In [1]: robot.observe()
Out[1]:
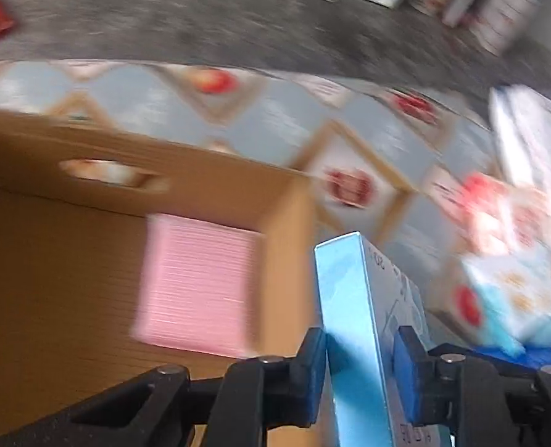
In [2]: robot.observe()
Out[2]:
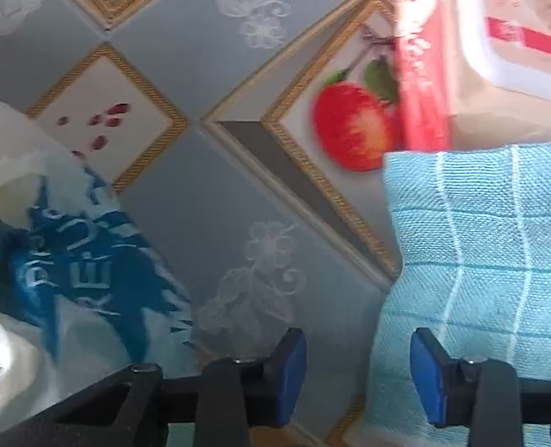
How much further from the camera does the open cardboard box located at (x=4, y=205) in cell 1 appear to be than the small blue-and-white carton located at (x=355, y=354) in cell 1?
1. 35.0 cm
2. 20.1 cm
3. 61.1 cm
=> 2
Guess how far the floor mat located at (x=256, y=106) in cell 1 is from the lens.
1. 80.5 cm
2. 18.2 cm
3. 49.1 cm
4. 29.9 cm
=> 3
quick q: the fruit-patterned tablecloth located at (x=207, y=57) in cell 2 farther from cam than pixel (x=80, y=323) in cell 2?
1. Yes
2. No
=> 1
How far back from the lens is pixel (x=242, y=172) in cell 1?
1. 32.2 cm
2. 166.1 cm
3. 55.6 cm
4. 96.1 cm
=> 1
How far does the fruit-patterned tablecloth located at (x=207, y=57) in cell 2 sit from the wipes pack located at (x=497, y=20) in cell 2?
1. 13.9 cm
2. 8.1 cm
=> 1
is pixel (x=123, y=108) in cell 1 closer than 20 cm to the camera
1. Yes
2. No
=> 2
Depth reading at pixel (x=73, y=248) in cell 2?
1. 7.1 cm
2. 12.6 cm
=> 2
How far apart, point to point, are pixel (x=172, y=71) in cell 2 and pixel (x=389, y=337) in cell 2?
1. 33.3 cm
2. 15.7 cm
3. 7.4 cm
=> 2
